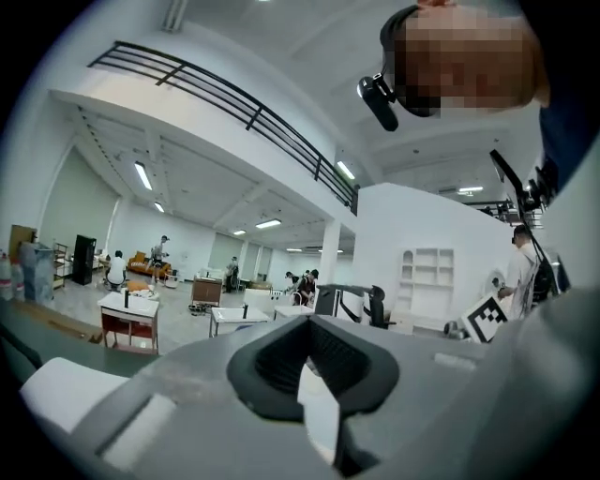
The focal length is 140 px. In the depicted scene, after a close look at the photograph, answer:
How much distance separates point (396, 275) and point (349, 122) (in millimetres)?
4205

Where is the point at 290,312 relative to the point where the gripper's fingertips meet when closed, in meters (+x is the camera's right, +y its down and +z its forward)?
(-0.237, 1.045, 2.026)

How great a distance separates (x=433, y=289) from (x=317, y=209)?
2.501 m

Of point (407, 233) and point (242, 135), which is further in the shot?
point (407, 233)

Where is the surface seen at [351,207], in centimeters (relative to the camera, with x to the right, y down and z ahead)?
(124.8, -98.5, 361.5)

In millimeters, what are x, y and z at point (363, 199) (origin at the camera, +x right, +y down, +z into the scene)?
(1487, -1145, 3334)

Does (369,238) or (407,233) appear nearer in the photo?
(407,233)

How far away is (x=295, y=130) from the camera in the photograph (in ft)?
6.964

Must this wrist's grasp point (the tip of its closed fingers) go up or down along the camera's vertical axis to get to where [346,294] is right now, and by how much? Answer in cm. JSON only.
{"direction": "down", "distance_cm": 64.8}

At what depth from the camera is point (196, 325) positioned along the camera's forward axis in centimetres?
202.8

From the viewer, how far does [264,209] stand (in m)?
3.360

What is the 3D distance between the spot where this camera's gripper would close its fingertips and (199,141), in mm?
1986

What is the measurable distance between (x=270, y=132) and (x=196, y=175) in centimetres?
161.7

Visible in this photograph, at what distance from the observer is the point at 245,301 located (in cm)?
394.4

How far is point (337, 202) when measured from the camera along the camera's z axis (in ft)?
9.121

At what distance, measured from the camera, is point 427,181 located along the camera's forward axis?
3.865 metres

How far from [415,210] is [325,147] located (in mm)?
2505

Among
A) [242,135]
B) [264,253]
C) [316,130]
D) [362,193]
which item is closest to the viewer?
[242,135]

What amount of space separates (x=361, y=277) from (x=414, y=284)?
108.1cm

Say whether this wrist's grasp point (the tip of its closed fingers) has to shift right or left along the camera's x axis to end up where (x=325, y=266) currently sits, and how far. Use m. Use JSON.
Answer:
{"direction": "right", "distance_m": 0.393}

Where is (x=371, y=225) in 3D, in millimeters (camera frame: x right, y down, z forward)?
(1526, -431, 3018)

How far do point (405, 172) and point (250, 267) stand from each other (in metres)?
7.123

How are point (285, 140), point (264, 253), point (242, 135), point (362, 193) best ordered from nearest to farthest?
point (242, 135), point (285, 140), point (362, 193), point (264, 253)

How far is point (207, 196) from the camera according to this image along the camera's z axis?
9.739ft

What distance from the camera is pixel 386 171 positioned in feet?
15.573

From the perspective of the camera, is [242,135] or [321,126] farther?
[321,126]

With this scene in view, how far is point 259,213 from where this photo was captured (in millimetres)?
3674
